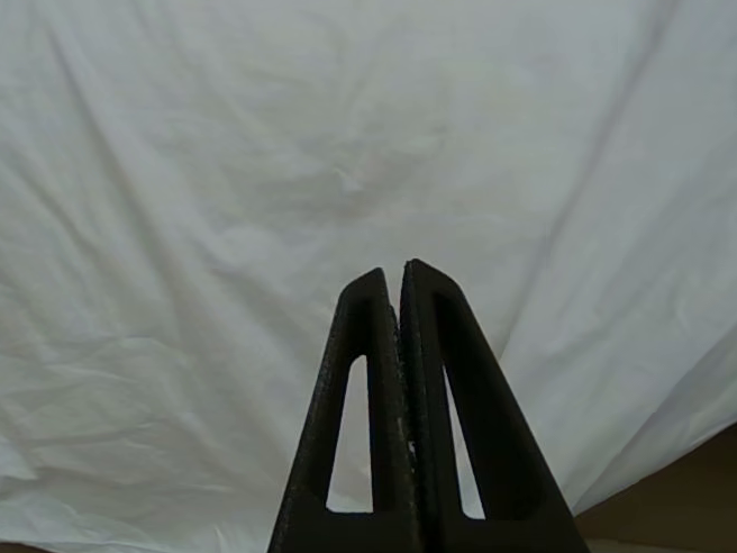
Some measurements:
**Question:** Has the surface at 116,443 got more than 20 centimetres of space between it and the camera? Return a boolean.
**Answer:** True

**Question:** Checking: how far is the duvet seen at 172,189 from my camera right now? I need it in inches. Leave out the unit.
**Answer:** 18.6

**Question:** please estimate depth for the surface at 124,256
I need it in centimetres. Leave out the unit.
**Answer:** 48.0

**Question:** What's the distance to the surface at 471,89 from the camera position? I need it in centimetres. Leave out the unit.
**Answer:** 46.6

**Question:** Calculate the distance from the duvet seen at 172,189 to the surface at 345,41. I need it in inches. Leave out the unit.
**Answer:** 5.8

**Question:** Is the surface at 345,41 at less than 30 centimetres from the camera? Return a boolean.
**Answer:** False

